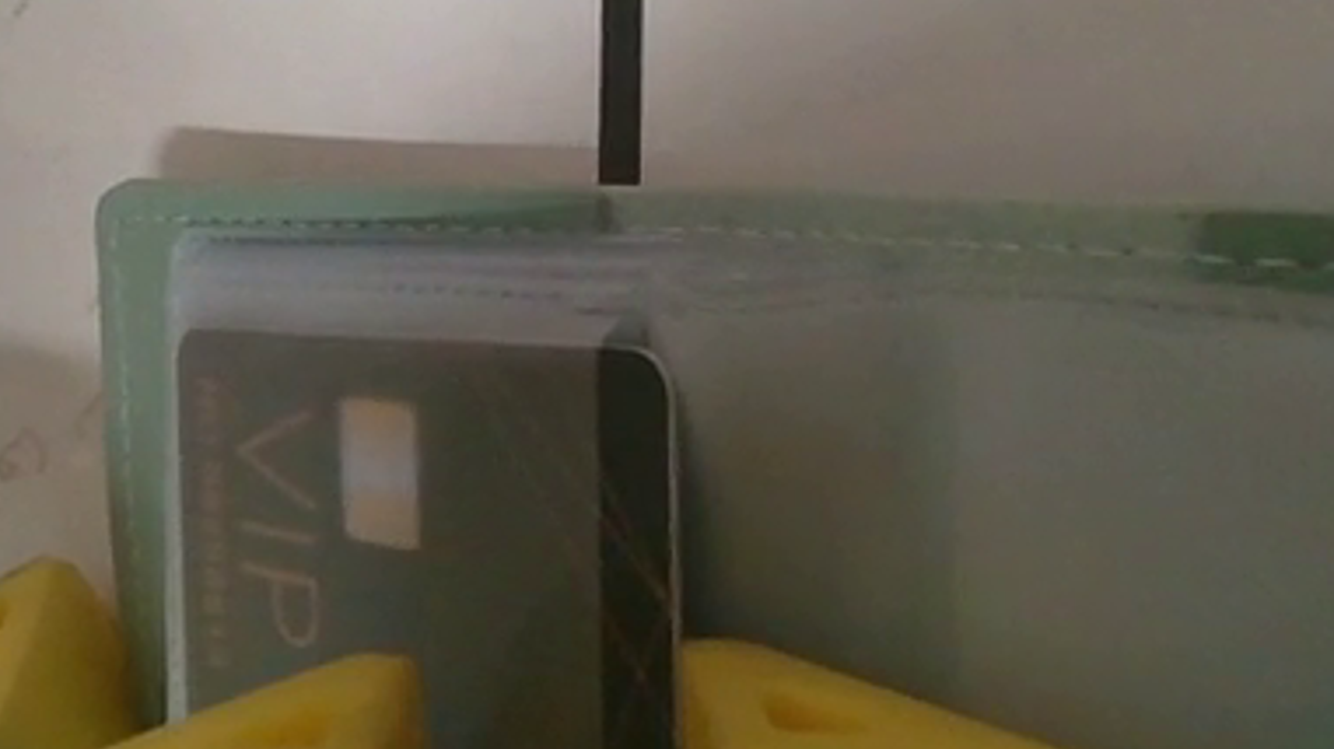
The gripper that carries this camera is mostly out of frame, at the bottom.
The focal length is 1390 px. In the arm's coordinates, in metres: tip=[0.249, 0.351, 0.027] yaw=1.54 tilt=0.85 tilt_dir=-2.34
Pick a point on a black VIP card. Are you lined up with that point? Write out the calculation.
Black VIP card: pixel (439, 498)
Spot straight below the gripper: (655, 682)
Error right in the image ≈ -0.019 m
Error up in the image ≈ 0.012 m
Image right, in the arm's axes = (cos(yaw), sin(yaw)) = (cos(1.54), sin(1.54)) = (0.031, 1.000)
Image up, in the arm's axes = (-sin(yaw), cos(yaw)) = (-1.000, 0.031)
Move = error right × image right + error up × image up = -0.019 × (0.031, 1.000) + 0.012 × (-1.000, 0.031) = (-0.013, -0.019) m
New position = tip + move = (0.249, 0.351) + (-0.013, -0.019) = (0.236, 0.332) m
Length of the move = √((-0.013)² + (-0.019)²) = 0.023 m
Lined up (within 0.02 m)? 0.023 ≥ 0.02, so no
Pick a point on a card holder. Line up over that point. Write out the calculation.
Card holder: pixel (1076, 481)
Spot straight below the gripper: (655, 682)
Error right in the image ≈ 0.032 m
Error up in the image ≈ 0.016 m
Image right, in the arm's axes = (cos(yaw), sin(yaw)) = (cos(1.54), sin(1.54)) = (0.031, 1.000)
Image up, in the arm's axes = (-sin(yaw), cos(yaw)) = (-1.000, 0.031)
Move = error right × image right + error up × image up = 0.032 × (0.031, 1.000) + 0.016 × (-1.000, 0.031) = (-0.015, 0.032) m
New position = tip + move = (0.249, 0.351) + (-0.015, 0.032) = (0.234, 0.383) m
Length of the move = √((-0.015)² + 0.032²) = 0.035 m
Lined up already (within 0.02 m)? 0.035 ≥ 0.02, so no
